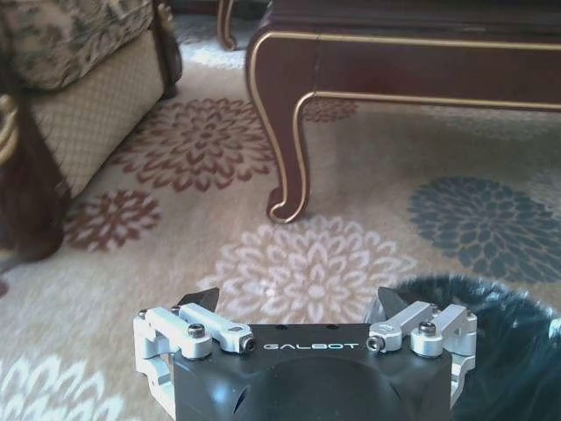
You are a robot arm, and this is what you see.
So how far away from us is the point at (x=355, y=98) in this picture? 59.8 cm
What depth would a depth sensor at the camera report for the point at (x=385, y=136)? 112.9 cm
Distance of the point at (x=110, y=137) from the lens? 91.2 cm
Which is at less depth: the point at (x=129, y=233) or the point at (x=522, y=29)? the point at (x=522, y=29)
